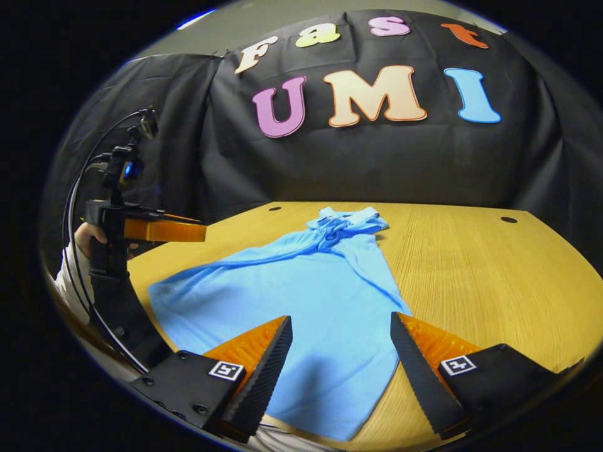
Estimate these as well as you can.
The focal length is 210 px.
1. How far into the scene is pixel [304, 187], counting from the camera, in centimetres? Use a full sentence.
In camera coordinates, pixel [304, 187] has a depth of 85.6 cm.
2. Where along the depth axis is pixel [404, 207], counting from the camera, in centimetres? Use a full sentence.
Relative to the camera, pixel [404, 207] sits at a depth of 61.4 cm.
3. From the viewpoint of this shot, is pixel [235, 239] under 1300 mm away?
yep
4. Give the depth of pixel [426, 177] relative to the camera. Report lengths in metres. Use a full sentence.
From where the picture was taken, pixel [426, 177] is about 0.583 m away.
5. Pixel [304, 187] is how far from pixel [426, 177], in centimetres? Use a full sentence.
Going straight from pixel [426, 177] to pixel [304, 187] covers 49.6 cm.
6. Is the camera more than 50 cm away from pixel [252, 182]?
yep
